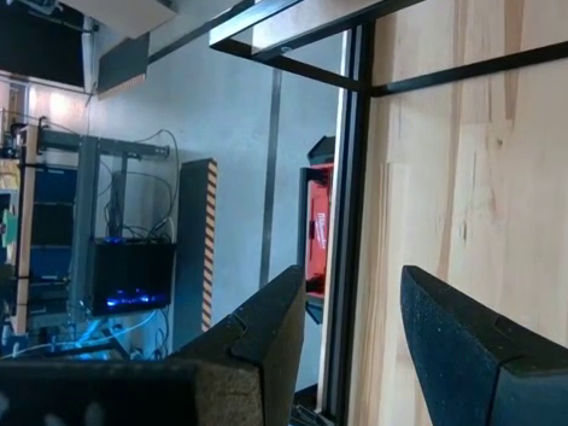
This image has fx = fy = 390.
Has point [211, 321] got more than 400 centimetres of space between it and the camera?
no
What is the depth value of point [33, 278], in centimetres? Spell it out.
two hundred fifty-seven centimetres
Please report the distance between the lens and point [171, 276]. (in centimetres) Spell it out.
two hundred seventy-seven centimetres
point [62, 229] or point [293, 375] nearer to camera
point [293, 375]
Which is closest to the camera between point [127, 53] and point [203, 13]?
point [203, 13]
